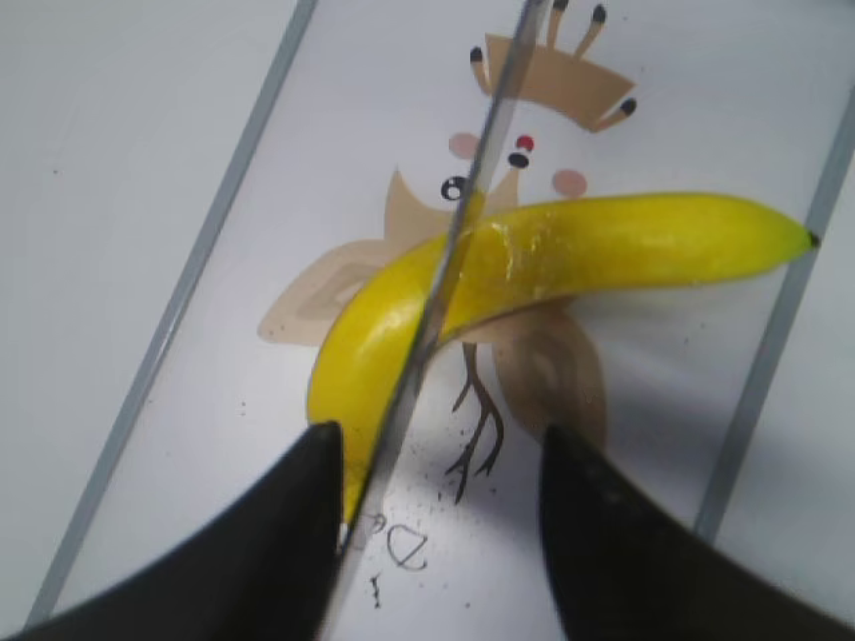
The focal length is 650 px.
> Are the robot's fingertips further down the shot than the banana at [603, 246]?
yes
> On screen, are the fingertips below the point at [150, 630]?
no
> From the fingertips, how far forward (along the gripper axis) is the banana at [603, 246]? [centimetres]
10.2 cm
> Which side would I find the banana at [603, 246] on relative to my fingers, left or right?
right
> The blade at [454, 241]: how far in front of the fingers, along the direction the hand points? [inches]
4.6 in
